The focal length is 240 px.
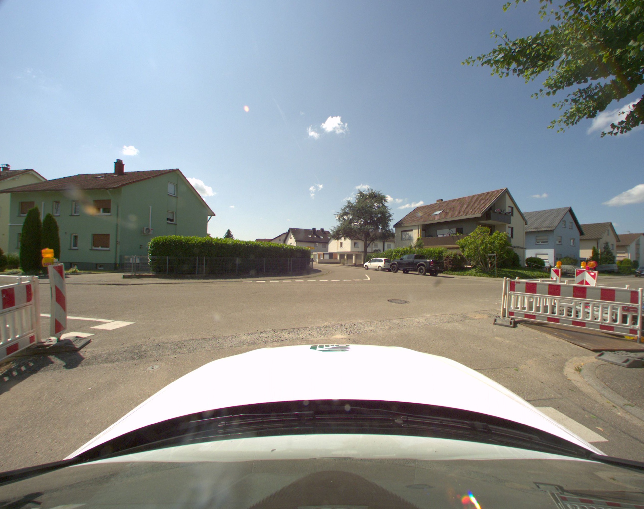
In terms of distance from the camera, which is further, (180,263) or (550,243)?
(550,243)

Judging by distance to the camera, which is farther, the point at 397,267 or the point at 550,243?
the point at 550,243

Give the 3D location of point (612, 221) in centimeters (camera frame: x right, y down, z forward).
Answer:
(5820, -636, 4898)

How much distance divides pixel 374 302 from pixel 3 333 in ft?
24.4

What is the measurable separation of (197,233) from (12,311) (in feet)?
86.9

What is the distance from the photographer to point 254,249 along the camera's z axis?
17.6 metres

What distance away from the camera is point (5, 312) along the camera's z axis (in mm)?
3080

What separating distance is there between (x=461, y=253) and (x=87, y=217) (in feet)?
114

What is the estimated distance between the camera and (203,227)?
92.5ft

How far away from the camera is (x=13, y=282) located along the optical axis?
3.71 metres

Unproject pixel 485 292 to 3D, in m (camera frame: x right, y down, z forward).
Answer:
(7.05, 1.70, 10.68)

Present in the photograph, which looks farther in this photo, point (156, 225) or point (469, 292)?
point (156, 225)

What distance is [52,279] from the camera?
11.6 feet

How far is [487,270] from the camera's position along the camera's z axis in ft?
78.2

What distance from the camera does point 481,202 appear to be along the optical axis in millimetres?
30423

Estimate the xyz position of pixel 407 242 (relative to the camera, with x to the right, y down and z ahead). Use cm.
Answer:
(1254, -163, 3756)

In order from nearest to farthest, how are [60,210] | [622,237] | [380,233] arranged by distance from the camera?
[60,210] < [380,233] < [622,237]

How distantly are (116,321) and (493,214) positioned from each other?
3359cm

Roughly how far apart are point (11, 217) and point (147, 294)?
33450mm

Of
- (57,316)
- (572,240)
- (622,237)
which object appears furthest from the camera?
(622,237)

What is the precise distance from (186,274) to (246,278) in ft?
11.2

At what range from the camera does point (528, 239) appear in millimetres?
40357

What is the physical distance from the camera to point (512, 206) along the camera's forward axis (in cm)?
3140
